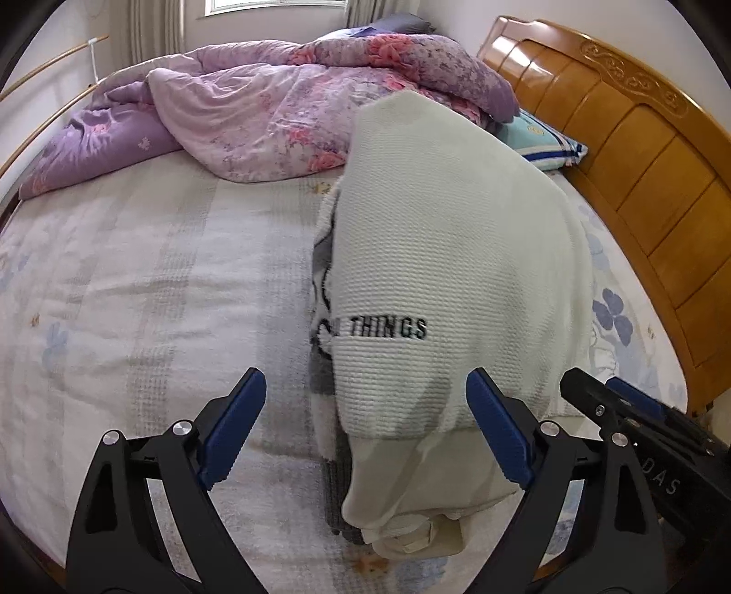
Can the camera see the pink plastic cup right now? No.
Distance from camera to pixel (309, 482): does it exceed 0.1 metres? Yes.
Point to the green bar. I can't tell, because I don't see any green bar.
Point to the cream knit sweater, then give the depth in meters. (448, 274), 0.137 metres
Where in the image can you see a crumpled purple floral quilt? (283, 105)
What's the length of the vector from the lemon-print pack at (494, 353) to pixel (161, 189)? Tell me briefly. This image doesn't seem to have a lemon-print pack in it.
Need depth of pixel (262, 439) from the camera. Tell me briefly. Pixel (262, 439) lies at roughly 0.250 metres from the camera.
